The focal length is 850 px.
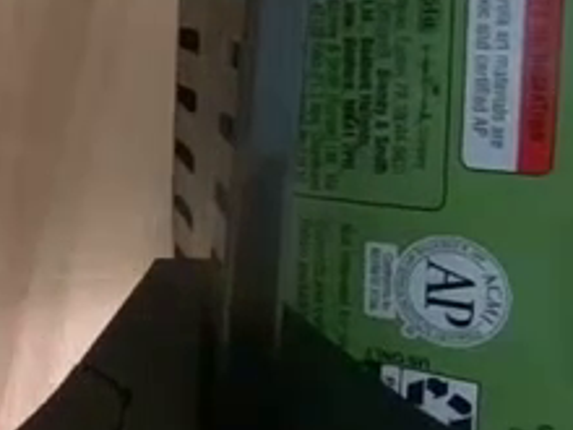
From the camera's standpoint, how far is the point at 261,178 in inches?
2.91

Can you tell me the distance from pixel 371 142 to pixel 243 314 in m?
0.036

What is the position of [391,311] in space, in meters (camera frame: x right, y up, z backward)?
(0.012, -0.011, -0.106)

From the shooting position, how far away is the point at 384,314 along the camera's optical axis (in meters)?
0.106

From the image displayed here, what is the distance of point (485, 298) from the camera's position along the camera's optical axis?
10.5 cm

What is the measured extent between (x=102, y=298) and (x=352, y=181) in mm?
57

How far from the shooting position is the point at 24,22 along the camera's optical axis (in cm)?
12.0

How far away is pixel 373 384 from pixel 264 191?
0.019 meters

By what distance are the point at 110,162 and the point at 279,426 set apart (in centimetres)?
7.6

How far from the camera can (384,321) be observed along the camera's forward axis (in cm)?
10.6

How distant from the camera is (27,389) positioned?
0.136 m

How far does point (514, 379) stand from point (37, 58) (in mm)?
78

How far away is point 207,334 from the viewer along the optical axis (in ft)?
0.277

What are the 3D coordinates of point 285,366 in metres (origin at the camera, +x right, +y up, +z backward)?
(0.000, -0.013, -0.077)

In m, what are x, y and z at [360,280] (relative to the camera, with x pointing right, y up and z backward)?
(0.008, -0.008, -0.105)

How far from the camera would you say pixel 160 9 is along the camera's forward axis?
13.4 centimetres

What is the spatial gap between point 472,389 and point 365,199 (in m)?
0.026

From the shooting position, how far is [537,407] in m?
0.107
